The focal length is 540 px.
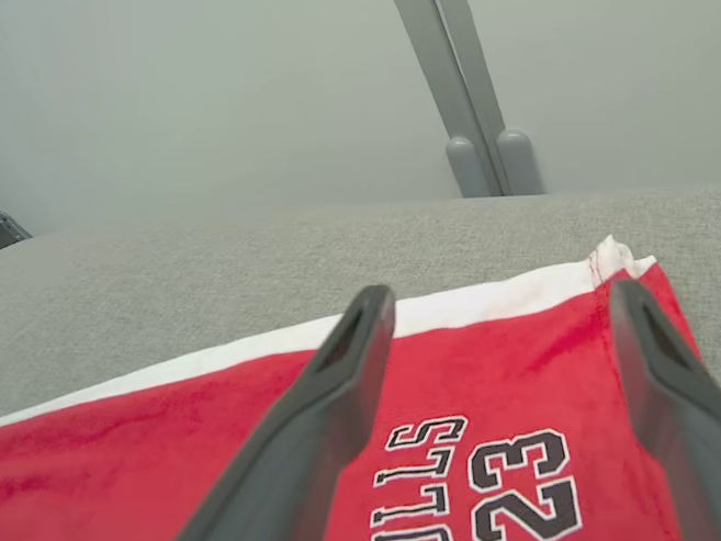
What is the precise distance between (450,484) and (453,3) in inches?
19.99

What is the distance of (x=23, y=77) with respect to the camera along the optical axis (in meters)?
0.914

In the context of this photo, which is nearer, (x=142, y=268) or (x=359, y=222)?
(x=359, y=222)

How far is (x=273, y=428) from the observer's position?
0.080 metres

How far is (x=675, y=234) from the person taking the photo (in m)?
0.238

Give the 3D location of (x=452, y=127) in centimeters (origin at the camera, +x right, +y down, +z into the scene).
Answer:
(11.1, -17.4, 65.0)

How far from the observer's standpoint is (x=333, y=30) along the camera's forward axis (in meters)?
0.626

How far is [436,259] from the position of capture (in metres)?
0.294

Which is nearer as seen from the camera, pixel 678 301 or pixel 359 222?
pixel 678 301

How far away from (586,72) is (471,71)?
127mm

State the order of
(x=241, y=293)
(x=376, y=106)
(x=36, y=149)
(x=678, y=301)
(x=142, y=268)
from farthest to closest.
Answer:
(x=36, y=149) → (x=376, y=106) → (x=142, y=268) → (x=241, y=293) → (x=678, y=301)

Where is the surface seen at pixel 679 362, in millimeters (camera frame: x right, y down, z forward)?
(51, 15, 80)

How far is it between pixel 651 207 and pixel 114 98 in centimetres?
81.4

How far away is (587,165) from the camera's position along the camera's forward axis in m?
0.603

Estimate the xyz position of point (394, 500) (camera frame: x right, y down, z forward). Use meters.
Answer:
(0.011, 0.072, 0.172)

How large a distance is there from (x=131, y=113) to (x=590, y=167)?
2.202 ft

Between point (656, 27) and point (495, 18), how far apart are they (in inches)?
6.28

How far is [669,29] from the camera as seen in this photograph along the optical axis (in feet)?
1.495

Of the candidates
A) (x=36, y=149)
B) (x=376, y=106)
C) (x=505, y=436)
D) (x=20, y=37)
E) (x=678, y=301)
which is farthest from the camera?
(x=36, y=149)

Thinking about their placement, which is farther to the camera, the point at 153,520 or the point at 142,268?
the point at 142,268

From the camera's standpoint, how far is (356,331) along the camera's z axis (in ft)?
0.319

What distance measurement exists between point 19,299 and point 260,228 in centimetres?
21.2

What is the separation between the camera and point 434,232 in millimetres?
322
